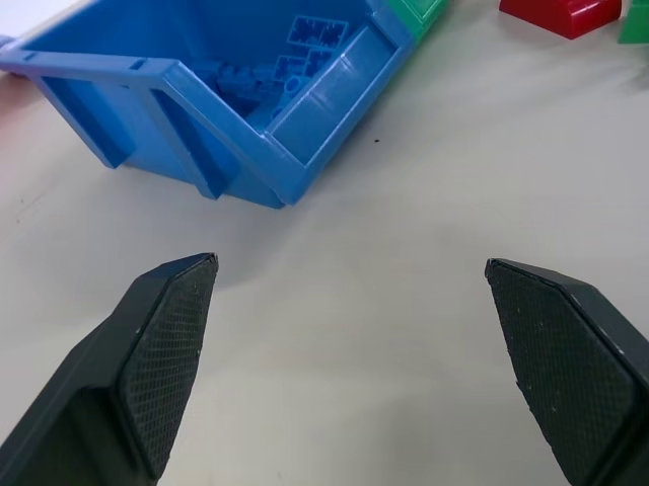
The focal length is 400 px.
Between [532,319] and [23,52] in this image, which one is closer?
[532,319]

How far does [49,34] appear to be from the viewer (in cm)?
24.1

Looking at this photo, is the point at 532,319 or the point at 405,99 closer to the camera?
the point at 532,319

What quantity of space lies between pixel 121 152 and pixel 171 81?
13.5 centimetres

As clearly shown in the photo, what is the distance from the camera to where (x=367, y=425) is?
0.118 m

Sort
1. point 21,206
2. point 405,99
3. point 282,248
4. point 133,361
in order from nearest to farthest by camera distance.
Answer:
point 133,361, point 282,248, point 405,99, point 21,206

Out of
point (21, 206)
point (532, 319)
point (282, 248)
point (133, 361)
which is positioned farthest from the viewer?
point (21, 206)

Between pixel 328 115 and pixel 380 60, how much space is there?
0.155 ft

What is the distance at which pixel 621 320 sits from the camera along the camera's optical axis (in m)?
0.066

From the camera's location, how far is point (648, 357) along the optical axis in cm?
5.9

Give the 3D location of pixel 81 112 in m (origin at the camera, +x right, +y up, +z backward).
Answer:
(-0.149, 0.081, -0.243)

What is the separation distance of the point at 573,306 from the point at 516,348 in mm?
20

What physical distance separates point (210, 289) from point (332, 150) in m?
0.107

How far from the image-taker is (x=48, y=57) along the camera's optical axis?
21.2 centimetres

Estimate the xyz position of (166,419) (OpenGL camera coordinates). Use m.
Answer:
(-0.027, -0.031, -0.069)

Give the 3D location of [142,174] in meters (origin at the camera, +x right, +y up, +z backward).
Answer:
(-0.129, 0.050, -0.282)

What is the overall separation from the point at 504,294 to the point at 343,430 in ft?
0.211

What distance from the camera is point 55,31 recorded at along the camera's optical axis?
243mm

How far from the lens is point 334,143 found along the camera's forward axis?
0.183 meters

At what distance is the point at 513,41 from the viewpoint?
23.9 centimetres

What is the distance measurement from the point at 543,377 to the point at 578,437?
1.2 cm

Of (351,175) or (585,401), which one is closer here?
(585,401)

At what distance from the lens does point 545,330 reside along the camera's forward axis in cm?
7.6
